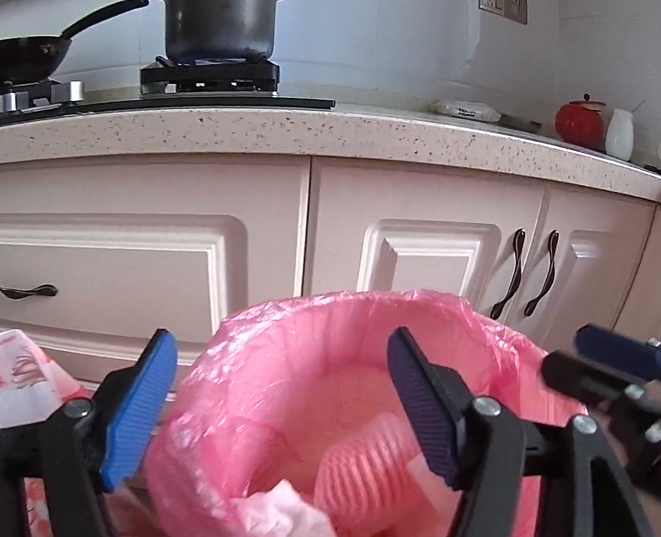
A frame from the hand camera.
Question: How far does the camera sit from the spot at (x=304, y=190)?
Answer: 34.8 cm

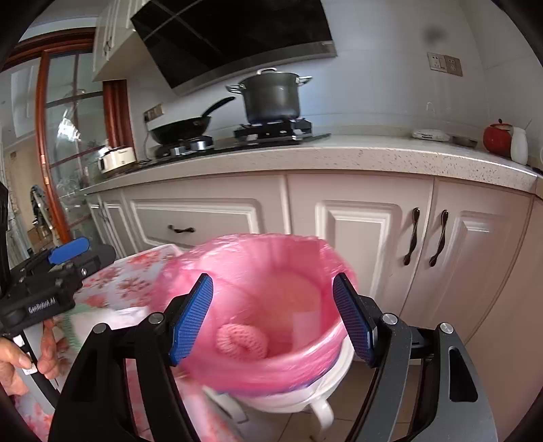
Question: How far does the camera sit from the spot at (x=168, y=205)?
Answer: 61.2 cm

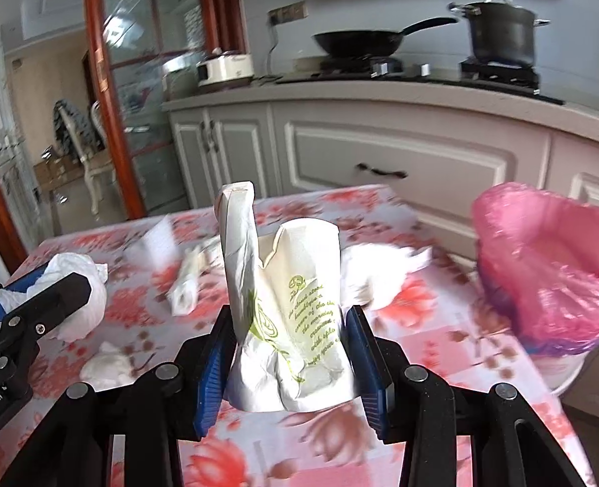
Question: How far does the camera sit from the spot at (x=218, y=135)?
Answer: 110.0 cm

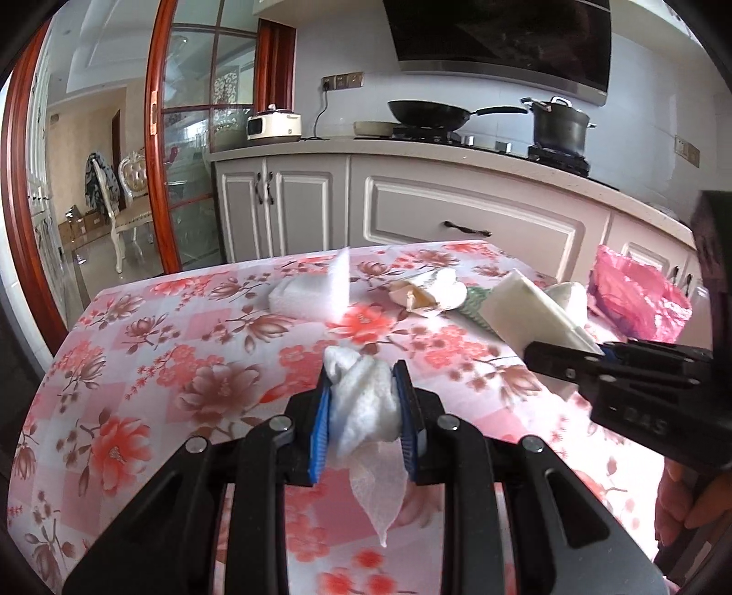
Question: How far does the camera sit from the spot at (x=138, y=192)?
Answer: 235.7 cm

